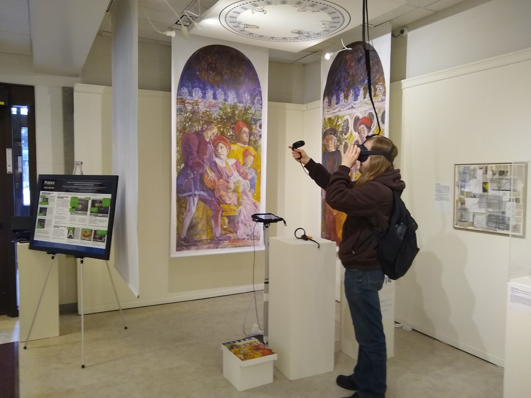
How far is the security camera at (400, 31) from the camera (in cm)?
388.8
